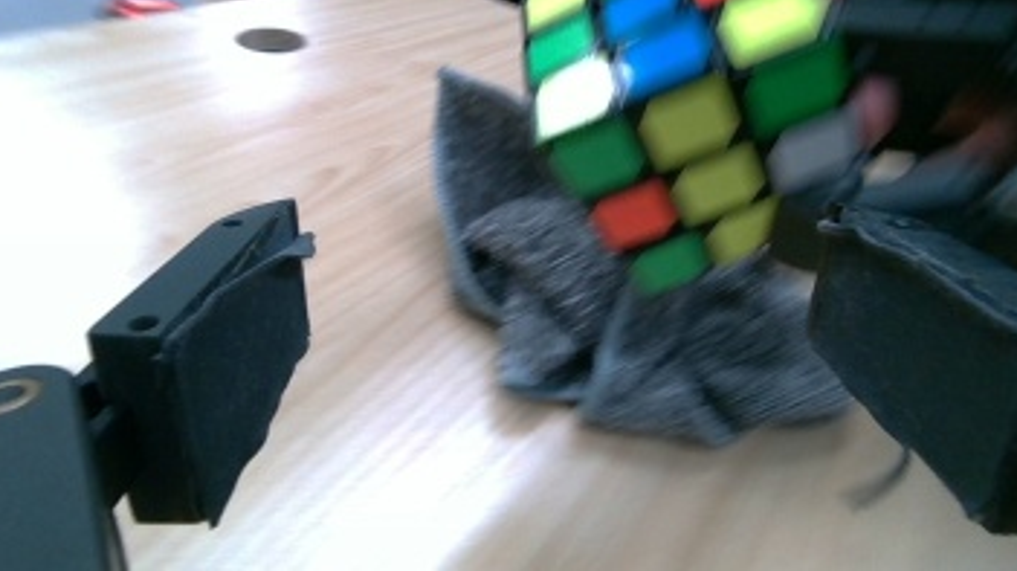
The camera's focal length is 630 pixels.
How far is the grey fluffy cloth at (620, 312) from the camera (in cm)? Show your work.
Actual size ≈ 16.2 cm
Edges: (438, 193), (790, 423)
Apparent size = √((790 - 438)² + (423 - 193)²) = 420 px
Distance = focal length × actual size / apparent size = 630 × 16.2 / 420 = 24.3 cm
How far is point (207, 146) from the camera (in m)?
0.330
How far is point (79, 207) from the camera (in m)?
0.274
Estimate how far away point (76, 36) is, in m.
0.410
